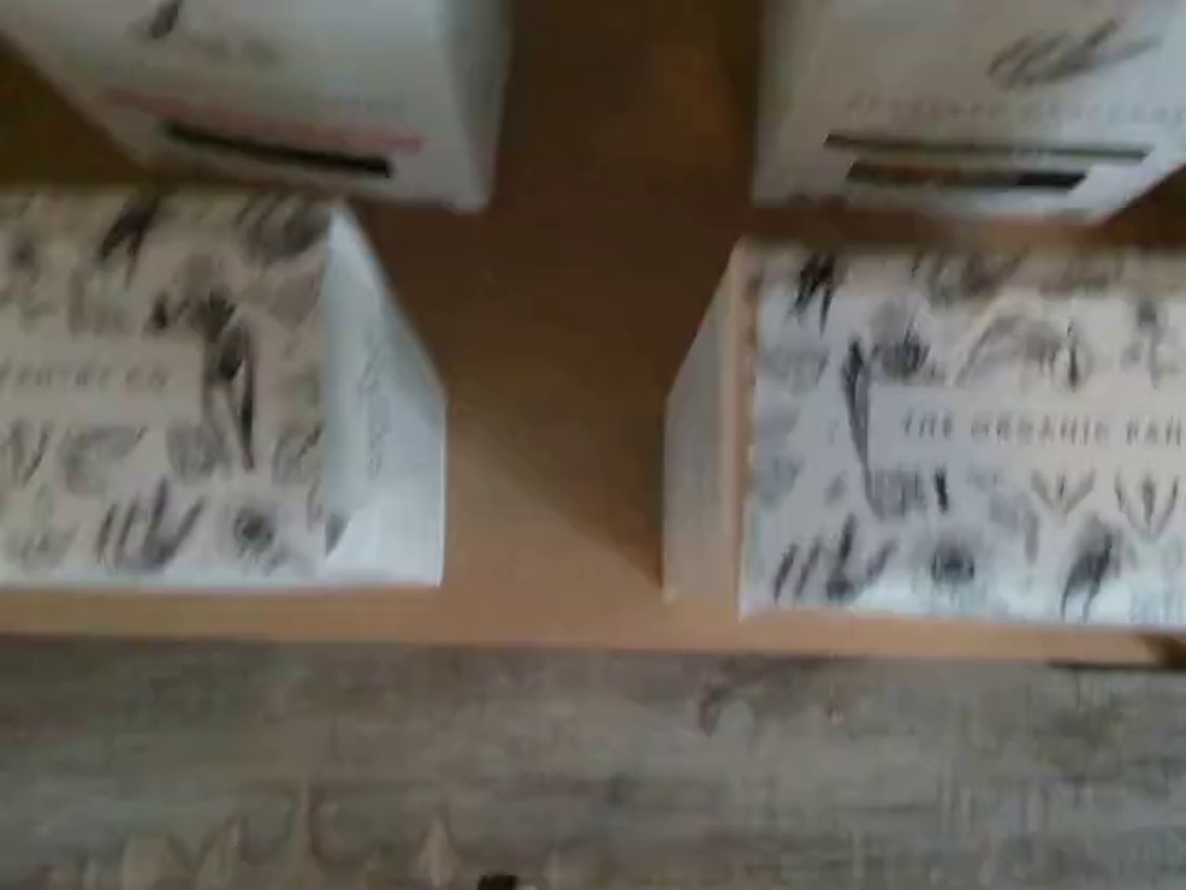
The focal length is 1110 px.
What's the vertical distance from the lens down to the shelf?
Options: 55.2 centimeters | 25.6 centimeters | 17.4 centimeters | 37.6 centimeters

37.6 centimeters

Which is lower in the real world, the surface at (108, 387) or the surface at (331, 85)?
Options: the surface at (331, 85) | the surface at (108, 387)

the surface at (331, 85)

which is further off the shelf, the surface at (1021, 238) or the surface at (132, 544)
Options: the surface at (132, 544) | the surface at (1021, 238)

the surface at (132, 544)

